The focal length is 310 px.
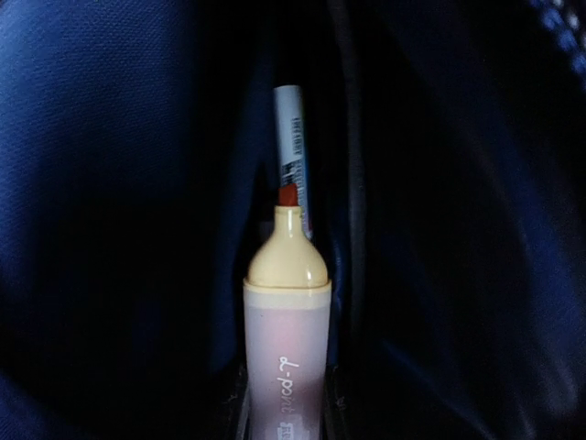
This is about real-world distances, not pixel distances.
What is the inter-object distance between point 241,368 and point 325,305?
32 mm

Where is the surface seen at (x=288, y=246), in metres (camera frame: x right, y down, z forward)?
(0.001, 0.006, 0.077)

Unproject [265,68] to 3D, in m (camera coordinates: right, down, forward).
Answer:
(-0.007, -0.052, 0.099)

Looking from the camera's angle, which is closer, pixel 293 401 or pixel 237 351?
pixel 293 401

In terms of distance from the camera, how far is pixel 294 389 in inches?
2.85

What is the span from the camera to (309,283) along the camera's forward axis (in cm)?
7.4

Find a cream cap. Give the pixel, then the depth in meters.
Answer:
(287, 261), 0.075 meters

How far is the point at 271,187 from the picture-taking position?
0.10 metres

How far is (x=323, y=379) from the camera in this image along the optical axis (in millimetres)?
79

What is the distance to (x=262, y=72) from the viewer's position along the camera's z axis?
9.8 centimetres

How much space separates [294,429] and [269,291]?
4.1cm

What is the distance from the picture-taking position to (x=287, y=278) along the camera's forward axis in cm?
7.4

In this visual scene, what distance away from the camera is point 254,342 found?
0.08 m

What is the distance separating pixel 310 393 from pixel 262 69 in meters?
0.10

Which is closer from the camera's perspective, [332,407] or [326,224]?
[332,407]

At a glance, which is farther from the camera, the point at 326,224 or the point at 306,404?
the point at 326,224

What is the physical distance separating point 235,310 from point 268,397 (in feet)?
0.11

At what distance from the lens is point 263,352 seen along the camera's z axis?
75 millimetres
